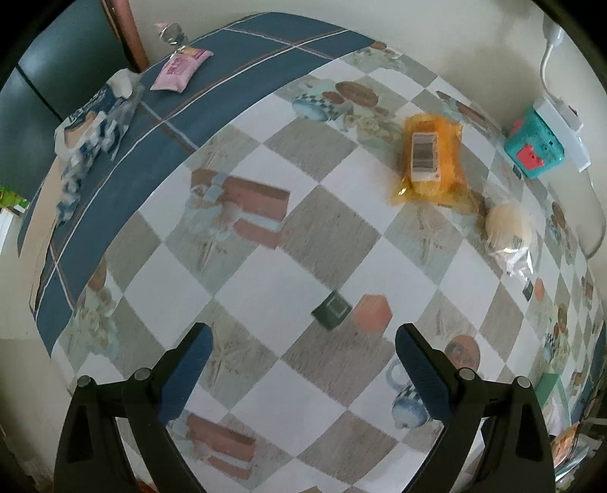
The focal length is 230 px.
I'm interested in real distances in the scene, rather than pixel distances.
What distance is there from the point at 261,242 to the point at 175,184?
0.103 m

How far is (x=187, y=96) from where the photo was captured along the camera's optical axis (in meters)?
0.210

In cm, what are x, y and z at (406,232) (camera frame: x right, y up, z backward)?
(8.8, 2.4, -18.3)

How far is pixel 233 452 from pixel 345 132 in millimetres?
308

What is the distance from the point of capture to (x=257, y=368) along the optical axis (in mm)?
156

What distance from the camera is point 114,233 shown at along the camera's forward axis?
171mm

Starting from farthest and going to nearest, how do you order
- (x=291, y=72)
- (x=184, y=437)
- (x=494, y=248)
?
1. (x=291, y=72)
2. (x=494, y=248)
3. (x=184, y=437)

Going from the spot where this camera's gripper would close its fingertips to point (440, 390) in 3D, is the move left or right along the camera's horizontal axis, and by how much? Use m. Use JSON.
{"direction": "right", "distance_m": 0.049}

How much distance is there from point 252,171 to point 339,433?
23.0cm

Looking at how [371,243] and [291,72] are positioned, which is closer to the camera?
[371,243]

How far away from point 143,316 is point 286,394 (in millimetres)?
132

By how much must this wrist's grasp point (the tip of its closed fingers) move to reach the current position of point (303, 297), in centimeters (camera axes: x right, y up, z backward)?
(0.1, 0.8, -3.8)

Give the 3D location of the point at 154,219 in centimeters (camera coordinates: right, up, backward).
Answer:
(-13.2, 3.7, -17.6)

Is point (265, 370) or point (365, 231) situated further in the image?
point (365, 231)

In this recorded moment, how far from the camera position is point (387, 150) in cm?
20.0

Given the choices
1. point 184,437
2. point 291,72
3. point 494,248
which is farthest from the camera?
point 291,72

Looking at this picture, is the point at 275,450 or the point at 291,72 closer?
the point at 275,450

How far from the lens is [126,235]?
0.171 meters

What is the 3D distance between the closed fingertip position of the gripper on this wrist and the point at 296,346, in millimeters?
42

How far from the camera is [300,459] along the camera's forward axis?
140 mm

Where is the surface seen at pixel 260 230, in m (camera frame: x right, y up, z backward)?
(-0.033, 0.023, -0.178)

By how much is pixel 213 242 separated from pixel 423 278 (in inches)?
6.85

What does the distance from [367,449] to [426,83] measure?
0.453 meters

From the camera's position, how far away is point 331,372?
158mm

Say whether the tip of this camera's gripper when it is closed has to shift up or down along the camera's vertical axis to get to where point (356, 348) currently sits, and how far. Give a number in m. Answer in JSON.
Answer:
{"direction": "down", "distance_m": 0.031}

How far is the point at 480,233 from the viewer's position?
18.7 cm

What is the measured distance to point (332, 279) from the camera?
172 mm
